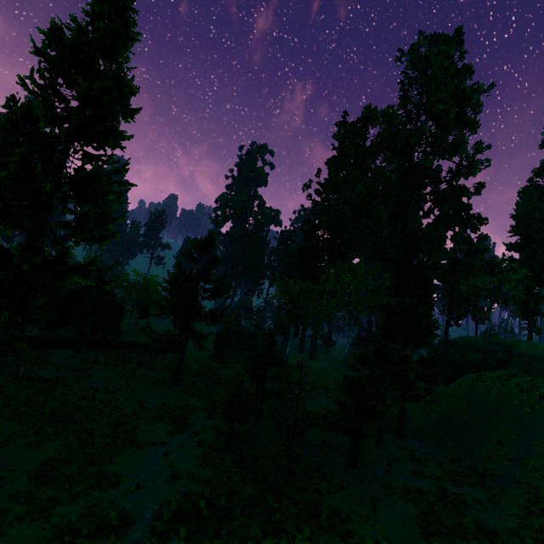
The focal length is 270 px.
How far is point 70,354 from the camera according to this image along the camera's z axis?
2602 cm

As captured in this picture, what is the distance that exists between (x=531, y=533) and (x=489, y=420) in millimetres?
8968

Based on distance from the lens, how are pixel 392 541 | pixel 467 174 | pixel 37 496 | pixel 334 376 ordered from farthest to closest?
pixel 467 174 > pixel 334 376 > pixel 37 496 > pixel 392 541

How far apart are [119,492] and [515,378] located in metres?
25.6

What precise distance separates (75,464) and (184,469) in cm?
533

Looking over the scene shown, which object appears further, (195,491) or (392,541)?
(195,491)

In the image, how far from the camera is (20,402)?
1645 centimetres

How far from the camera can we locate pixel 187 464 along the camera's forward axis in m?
13.0

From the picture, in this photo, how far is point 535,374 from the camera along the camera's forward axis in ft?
91.1

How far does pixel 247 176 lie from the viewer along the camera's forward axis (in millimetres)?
76062

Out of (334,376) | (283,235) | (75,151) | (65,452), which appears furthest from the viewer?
(283,235)

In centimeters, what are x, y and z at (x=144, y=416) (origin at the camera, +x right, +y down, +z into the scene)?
(-883, 994, 1877)

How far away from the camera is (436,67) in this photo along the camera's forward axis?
4075 cm

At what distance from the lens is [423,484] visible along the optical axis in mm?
14438

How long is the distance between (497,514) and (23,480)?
2128 cm

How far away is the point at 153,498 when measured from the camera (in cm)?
1085

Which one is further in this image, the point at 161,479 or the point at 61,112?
the point at 61,112

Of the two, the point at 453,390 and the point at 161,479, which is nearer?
the point at 161,479

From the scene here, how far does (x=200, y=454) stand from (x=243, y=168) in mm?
73952

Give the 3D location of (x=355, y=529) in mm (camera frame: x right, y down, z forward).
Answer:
(3102, 9558, 10078)

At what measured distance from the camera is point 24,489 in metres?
11.0

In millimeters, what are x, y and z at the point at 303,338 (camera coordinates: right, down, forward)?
(5963, 12825, 52281)

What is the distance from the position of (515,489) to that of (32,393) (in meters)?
29.0
